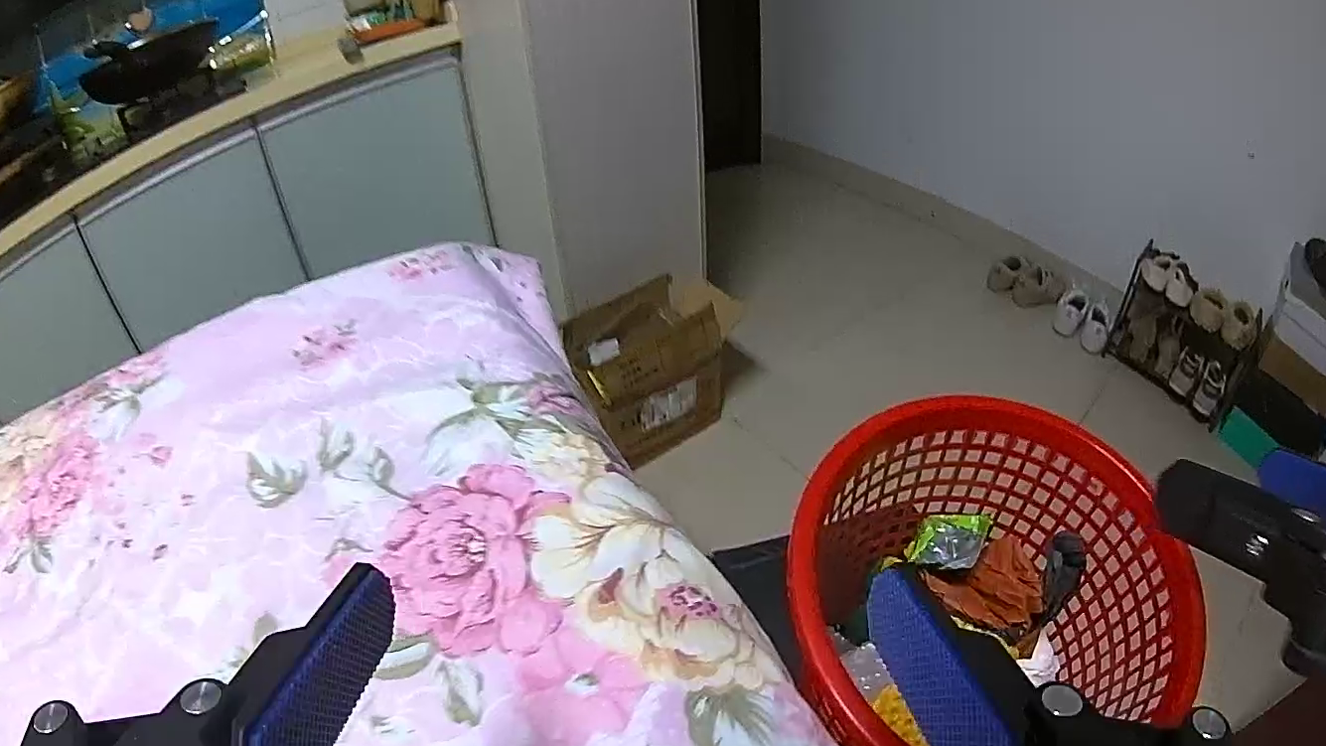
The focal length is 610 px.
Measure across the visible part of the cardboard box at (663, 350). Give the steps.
Physical span ≈ 29.1 cm
Opposite edges: (630, 291), (705, 425)
Span in pixels = √((705 - 630)² + (425 - 291)²) = 154 px
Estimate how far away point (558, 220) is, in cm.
95.5
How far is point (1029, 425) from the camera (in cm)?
26.4
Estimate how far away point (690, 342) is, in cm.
105.7
